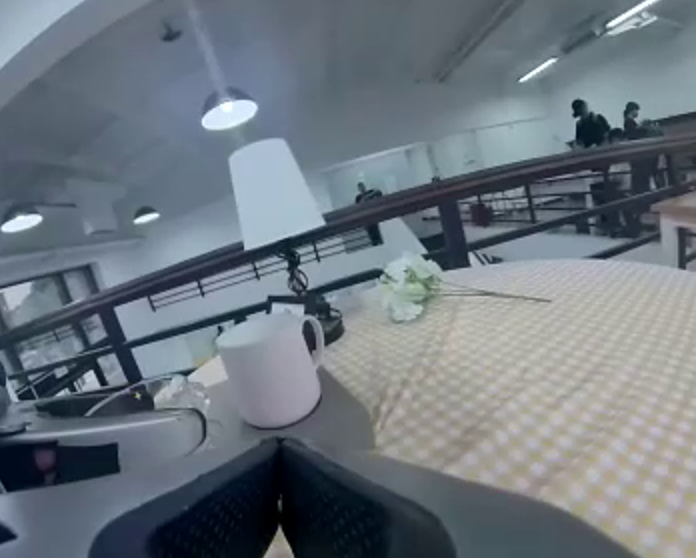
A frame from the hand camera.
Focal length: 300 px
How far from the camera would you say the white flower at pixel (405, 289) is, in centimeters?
54.6
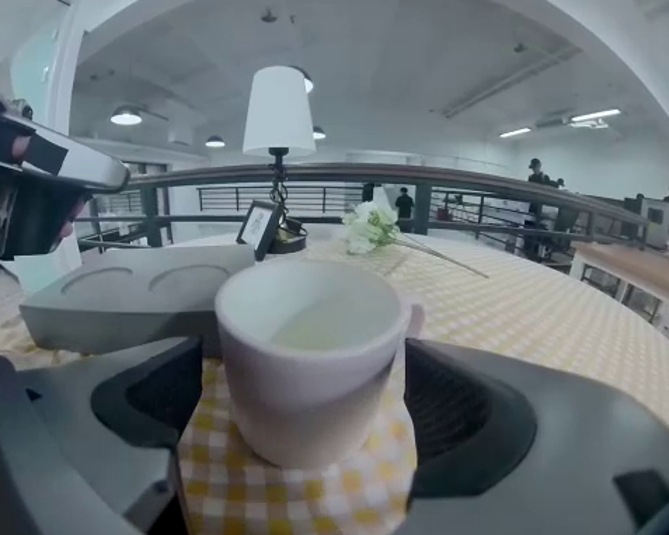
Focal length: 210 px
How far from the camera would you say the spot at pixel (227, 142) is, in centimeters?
421.6
